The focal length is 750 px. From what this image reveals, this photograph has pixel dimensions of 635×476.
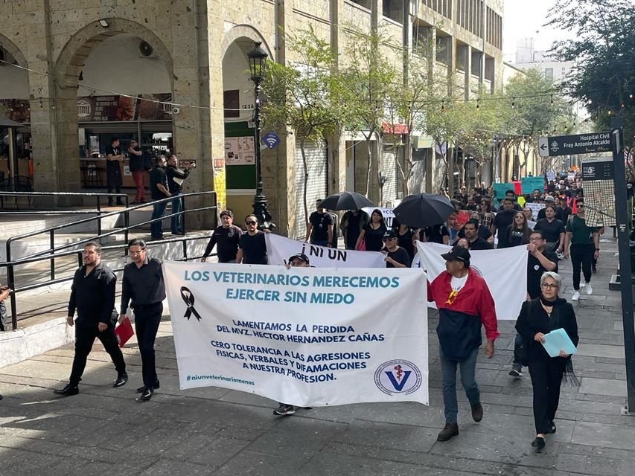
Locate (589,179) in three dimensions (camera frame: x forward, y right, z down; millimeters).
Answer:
(8283, 3014, -646)

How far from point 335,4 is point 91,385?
847 inches

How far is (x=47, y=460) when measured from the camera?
6863 mm

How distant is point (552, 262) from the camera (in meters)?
9.99

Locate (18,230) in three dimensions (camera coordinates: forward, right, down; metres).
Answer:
(16.31, -6.50, -0.15)

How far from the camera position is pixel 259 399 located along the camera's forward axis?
8.57 m

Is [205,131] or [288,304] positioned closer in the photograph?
[288,304]

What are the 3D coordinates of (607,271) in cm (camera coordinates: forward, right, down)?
(1844, 713, 83)

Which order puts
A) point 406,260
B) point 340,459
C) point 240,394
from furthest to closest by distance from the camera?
point 406,260, point 240,394, point 340,459

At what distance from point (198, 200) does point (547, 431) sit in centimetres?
1463

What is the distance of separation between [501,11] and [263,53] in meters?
45.6

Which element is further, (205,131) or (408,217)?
(205,131)

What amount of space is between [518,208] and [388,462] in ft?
42.8

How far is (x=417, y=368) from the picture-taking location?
7398mm

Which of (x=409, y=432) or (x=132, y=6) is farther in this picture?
(x=132, y=6)

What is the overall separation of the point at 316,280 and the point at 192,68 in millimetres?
13493

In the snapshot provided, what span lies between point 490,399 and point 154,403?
12.4 ft

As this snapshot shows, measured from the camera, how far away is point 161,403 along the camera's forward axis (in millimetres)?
8453

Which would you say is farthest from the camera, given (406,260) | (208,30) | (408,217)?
(208,30)

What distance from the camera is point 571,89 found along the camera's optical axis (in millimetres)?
24026

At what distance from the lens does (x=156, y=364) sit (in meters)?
10.0

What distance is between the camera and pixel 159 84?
79.5 ft

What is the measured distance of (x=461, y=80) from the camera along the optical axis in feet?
156
